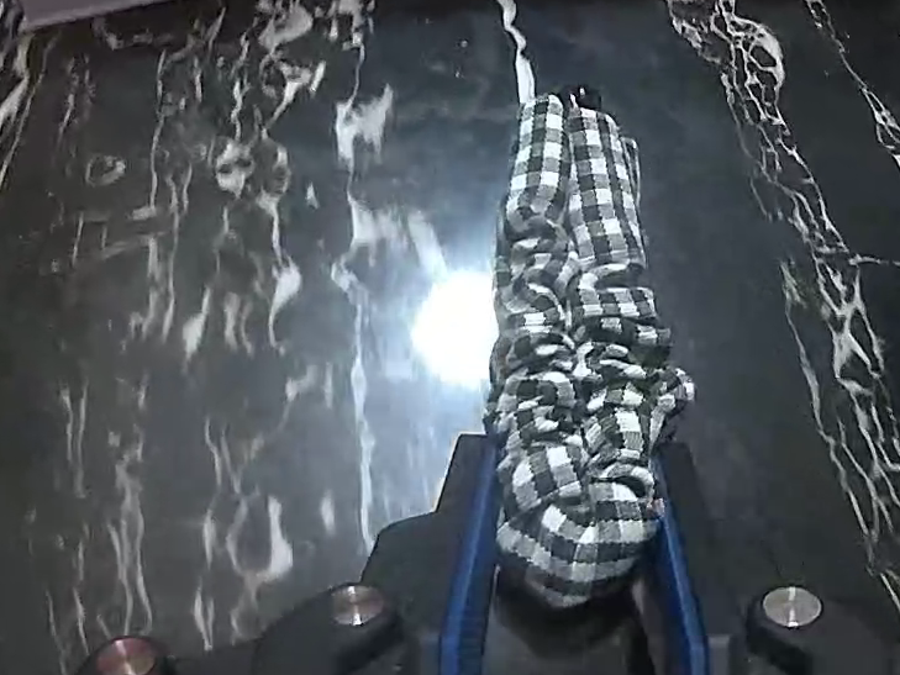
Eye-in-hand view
gripper opening for the checked cloth at pixel (x=584, y=391) (centimeters)	3
the checked cloth at pixel (x=584, y=391) distance from viewpoint (centimeters)	11
